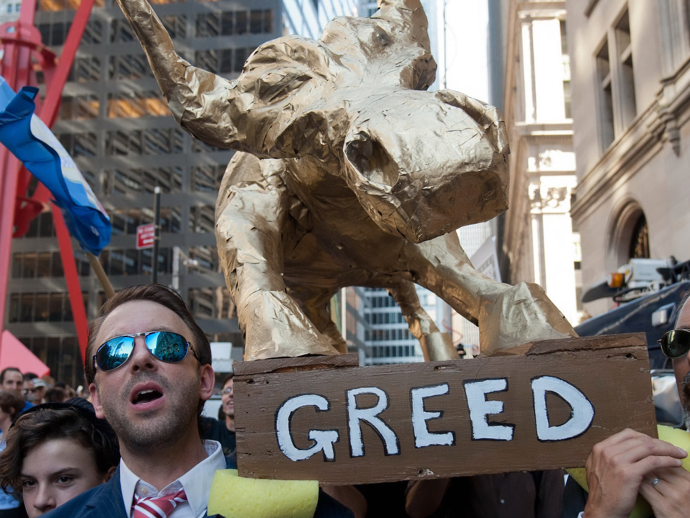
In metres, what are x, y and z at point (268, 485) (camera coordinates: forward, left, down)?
(1.66, 0.17, 0.49)

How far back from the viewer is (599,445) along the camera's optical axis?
1.58 meters

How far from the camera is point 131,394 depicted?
1.84m

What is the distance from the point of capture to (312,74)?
225cm

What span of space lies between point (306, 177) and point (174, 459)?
0.93 meters

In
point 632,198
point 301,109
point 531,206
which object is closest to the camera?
point 301,109

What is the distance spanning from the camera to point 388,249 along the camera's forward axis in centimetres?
257

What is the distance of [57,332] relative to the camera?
50591 mm

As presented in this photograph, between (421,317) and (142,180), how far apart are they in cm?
5157

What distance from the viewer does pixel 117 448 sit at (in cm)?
308

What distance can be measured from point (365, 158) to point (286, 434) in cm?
70

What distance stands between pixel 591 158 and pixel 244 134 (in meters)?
19.7

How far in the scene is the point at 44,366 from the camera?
15.2m

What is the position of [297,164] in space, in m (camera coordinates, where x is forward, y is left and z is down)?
(2.39, 0.15, -0.29)

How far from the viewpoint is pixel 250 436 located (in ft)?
5.55

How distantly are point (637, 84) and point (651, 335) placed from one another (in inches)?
491

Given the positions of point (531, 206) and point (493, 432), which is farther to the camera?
point (531, 206)

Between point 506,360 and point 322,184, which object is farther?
point 322,184

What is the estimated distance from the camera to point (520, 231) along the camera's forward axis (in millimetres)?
36992

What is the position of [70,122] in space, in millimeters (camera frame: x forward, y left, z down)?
(53119, 18731, -9292)

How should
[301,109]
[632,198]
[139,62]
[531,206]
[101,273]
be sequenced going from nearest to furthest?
[301,109]
[101,273]
[632,198]
[531,206]
[139,62]

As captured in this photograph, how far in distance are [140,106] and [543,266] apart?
36.8 meters

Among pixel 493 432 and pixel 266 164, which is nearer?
pixel 493 432
